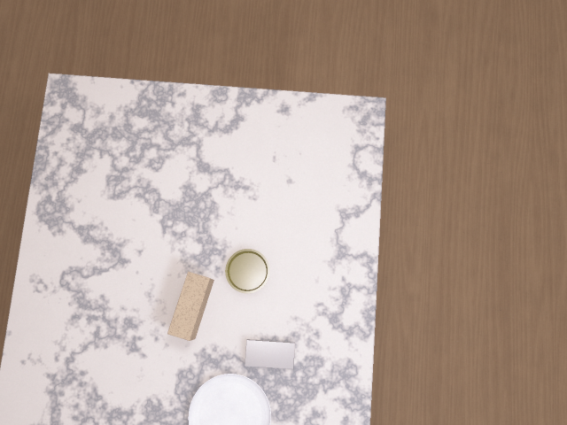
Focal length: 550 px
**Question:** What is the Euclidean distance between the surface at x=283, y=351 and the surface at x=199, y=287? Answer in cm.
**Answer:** 18.6 centimeters.

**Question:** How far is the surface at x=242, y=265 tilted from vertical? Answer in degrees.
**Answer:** 90 deg.

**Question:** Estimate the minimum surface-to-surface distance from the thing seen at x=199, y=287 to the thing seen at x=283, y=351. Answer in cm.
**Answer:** 8.9 centimeters.

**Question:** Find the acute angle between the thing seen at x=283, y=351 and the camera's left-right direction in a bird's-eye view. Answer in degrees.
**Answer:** 4 deg.

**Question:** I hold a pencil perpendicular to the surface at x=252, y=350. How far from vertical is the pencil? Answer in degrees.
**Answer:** 0 deg.

